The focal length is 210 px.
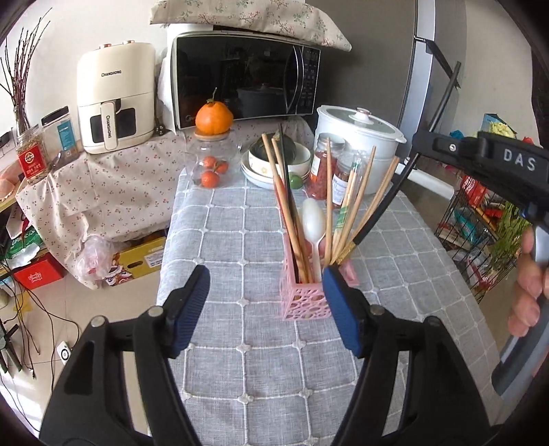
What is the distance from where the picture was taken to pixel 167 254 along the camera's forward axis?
13.48 inches

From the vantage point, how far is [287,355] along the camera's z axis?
0.22m

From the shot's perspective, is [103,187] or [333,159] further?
[103,187]

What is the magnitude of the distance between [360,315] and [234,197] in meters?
0.40

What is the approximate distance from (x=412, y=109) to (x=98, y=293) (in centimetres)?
120.2

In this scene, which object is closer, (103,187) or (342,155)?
(342,155)

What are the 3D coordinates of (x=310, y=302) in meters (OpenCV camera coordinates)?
(0.052, 0.100, 0.226)

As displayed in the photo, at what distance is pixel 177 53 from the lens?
1.090 feet

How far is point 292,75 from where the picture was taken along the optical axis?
52.0 centimetres

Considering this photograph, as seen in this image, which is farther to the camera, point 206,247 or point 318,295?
point 206,247

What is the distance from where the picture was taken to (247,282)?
30.2 cm

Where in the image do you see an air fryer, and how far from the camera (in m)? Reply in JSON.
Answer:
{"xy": [115, 96], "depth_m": 0.347}

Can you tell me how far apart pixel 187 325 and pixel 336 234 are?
8.11 inches

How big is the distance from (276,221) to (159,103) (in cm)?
45.7

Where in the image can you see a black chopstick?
(377, 213)

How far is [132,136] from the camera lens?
0.44 m

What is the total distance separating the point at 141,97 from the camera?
0.41 m

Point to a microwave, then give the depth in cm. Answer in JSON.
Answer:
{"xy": [244, 75], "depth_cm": 46.2}

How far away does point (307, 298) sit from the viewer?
0.720 ft

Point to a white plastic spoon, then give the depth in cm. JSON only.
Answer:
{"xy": [314, 223], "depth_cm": 24.1}

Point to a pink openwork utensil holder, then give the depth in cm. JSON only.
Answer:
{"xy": [305, 298], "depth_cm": 22.3}

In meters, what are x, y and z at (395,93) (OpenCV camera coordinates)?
(0.430, -0.404, 0.509)

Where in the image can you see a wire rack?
(480, 220)
